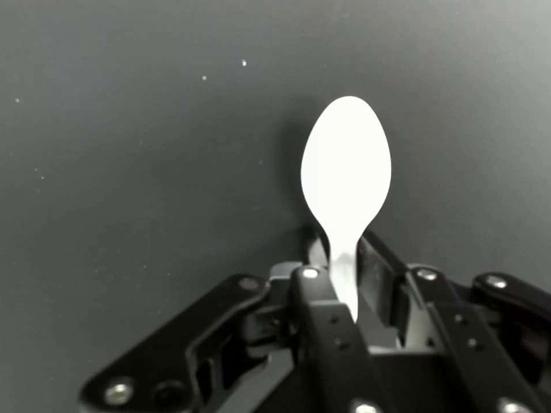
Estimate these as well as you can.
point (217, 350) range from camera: 102 millimeters.
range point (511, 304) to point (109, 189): 145 millimeters.
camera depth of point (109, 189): 169 millimeters.
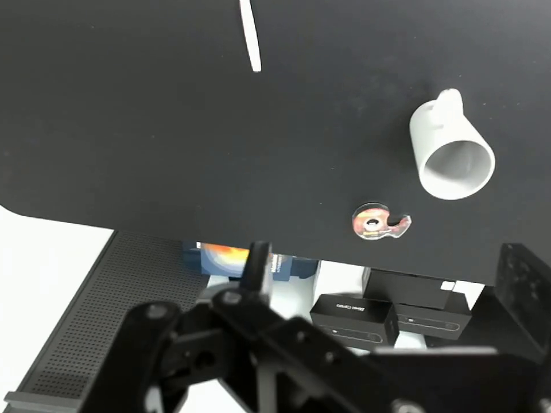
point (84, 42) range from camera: 571 millimeters.
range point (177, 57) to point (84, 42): 119 millimeters.
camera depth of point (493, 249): 714 millimeters.
